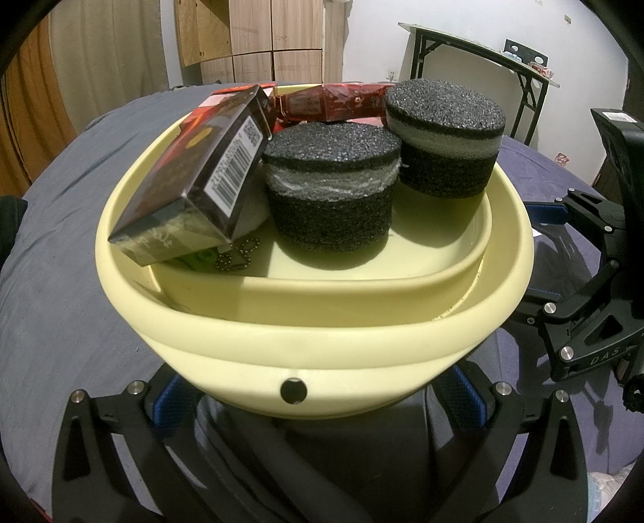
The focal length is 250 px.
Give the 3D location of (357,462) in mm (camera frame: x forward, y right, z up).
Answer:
(69, 16, -73)

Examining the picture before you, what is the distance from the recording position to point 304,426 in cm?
7.7

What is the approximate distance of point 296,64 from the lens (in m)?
1.168

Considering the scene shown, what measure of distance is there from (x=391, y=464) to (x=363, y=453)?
1.3cm

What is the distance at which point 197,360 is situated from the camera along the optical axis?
0.055m

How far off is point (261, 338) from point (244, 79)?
6.003 ft

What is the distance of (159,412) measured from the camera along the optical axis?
0.174 ft

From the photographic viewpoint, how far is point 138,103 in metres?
0.328

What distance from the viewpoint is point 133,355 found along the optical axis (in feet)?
0.302

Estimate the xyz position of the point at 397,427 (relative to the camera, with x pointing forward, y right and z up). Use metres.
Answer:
(0.077, 0.032, -0.063)

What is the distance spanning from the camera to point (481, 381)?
6.0cm

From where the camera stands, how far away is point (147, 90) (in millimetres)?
1047

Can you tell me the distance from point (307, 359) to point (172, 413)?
5.4cm

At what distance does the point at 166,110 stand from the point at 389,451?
1.518 feet

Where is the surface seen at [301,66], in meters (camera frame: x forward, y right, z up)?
(1.177, -0.091, 1.269)

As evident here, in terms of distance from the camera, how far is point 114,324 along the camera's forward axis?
3.93 inches

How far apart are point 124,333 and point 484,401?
15.8 centimetres
